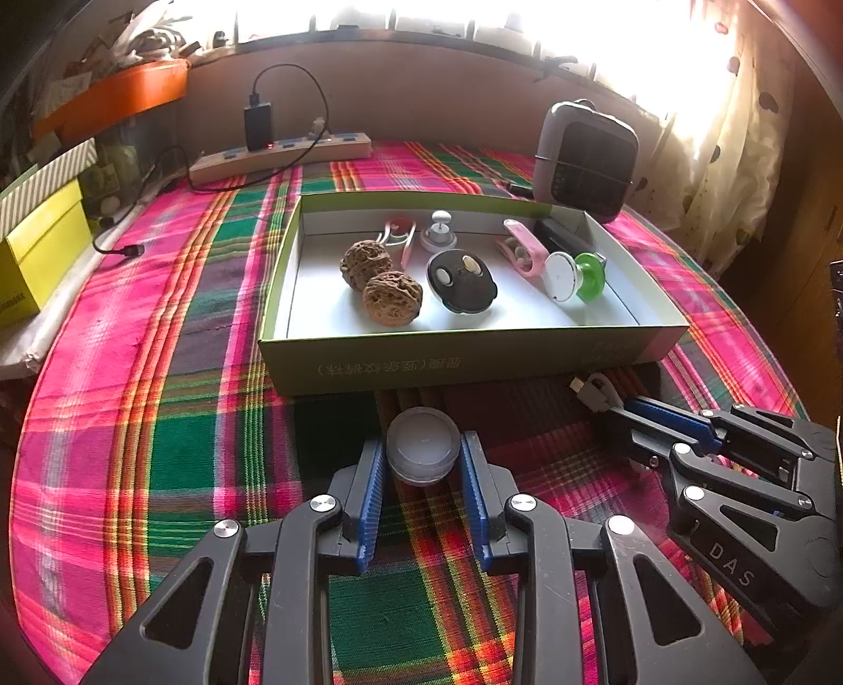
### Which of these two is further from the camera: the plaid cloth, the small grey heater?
Of the two, the plaid cloth and the small grey heater, the farther is the small grey heater.

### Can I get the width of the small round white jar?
To fit around the small round white jar, the fingers should spread 27 millimeters.

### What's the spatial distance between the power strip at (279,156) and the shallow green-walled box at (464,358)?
The distance from the power strip to the shallow green-walled box is 383 millimeters.

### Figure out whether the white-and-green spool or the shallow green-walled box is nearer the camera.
Measured from the camera, the closer of the shallow green-walled box and the white-and-green spool is the shallow green-walled box.

